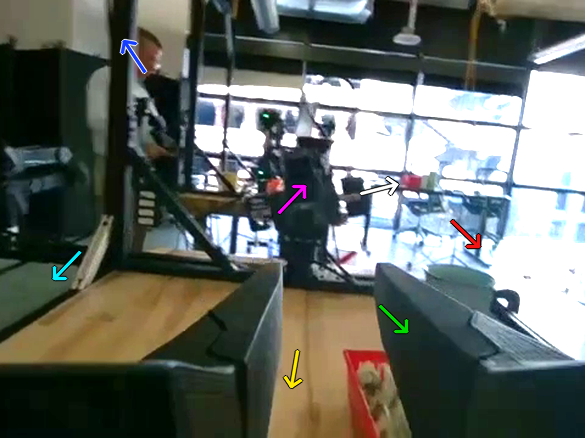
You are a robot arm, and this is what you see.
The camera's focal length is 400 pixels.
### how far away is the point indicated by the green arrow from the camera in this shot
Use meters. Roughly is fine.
Approx. 0.08 meters

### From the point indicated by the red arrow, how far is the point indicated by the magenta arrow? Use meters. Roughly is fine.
Approx. 4.26 meters

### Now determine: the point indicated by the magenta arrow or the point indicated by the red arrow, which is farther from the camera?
The point indicated by the red arrow

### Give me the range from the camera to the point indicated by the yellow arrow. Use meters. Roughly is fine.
Approx. 0.45 meters

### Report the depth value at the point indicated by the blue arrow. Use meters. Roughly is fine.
Approx. 0.71 meters

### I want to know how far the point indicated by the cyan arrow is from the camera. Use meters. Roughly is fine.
Approx. 0.70 meters

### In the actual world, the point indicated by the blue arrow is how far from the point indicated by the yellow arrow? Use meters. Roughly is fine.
Approx. 0.64 meters

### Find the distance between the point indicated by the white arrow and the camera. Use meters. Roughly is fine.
Approx. 4.38 meters

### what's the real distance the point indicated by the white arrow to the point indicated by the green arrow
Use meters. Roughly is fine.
Approx. 4.47 meters

